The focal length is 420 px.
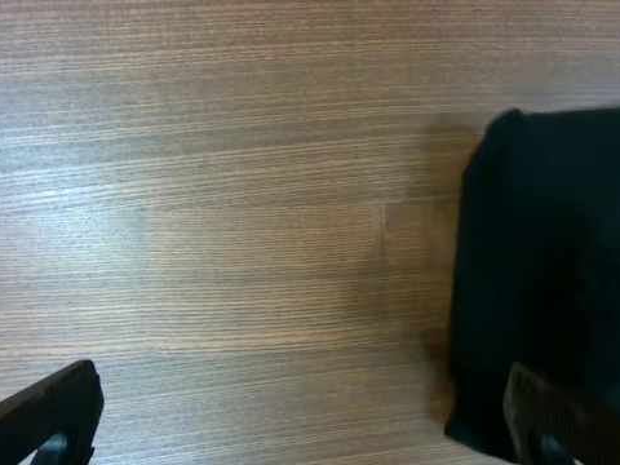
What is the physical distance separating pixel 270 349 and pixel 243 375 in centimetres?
2.6

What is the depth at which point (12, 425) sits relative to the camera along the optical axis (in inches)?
2.64

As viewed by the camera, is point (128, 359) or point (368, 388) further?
point (368, 388)

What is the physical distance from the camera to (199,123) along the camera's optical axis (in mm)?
276

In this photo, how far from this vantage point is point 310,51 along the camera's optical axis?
281 millimetres

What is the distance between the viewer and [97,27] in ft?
0.86

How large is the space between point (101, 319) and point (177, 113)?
0.15 metres

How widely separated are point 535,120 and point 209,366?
27.9 centimetres

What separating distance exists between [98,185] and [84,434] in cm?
21.6

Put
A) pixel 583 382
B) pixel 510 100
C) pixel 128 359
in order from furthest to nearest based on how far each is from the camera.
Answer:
1. pixel 510 100
2. pixel 128 359
3. pixel 583 382

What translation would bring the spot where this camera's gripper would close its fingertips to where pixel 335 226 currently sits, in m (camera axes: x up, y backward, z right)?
(0.038, -0.197, 0.019)

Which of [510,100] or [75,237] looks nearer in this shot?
[75,237]

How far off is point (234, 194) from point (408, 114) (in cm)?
13.3

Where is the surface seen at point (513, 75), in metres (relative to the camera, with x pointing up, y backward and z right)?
(0.113, -0.300, 0.146)

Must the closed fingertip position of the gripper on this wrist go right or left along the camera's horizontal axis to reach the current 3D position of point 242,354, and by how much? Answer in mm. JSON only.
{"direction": "left", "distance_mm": 46}

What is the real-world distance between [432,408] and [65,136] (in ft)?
1.04

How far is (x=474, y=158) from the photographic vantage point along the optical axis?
0.975ft

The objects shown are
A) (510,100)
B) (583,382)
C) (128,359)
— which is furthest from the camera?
(510,100)

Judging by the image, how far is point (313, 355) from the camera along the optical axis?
11.71 inches

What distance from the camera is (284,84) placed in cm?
28.1

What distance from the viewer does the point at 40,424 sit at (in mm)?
74

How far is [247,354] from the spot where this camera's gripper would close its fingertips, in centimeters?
20.7

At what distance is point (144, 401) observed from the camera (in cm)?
28.5

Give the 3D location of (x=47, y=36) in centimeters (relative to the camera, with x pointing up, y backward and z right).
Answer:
(12.3, -26.0, -16.6)

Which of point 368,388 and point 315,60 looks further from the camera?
point 368,388

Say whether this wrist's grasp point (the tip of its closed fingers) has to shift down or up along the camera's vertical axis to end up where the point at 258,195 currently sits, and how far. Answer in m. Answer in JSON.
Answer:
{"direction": "up", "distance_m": 0.059}

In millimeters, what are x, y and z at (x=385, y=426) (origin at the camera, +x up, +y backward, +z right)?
(-144, -309, 56)
